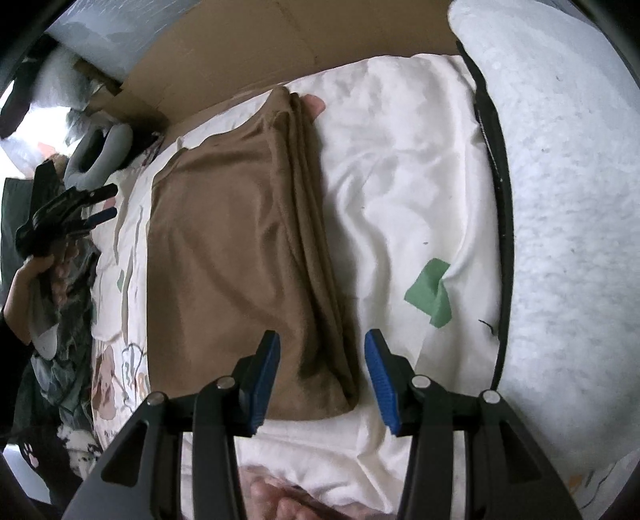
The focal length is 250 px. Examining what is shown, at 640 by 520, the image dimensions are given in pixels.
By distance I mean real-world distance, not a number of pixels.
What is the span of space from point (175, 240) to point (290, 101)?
0.203 metres

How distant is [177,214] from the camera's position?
0.870 feet

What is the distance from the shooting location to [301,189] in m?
0.181

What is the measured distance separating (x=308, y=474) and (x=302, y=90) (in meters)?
0.365

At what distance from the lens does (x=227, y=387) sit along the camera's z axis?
0.072 m

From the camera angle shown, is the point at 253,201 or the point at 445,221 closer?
the point at 445,221

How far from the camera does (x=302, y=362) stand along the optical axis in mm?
145

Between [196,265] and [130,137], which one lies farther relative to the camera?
[130,137]

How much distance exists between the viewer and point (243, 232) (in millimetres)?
205

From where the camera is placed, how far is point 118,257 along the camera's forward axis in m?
0.418

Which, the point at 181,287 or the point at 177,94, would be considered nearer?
the point at 181,287

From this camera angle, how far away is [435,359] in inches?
4.48

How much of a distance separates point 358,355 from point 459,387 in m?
0.064

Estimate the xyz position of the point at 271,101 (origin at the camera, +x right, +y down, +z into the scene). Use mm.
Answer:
(-57, -190, 224)

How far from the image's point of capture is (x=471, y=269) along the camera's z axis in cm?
11.6

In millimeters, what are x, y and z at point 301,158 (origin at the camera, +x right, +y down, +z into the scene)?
(-18, -96, 193)

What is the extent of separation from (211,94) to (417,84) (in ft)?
1.469
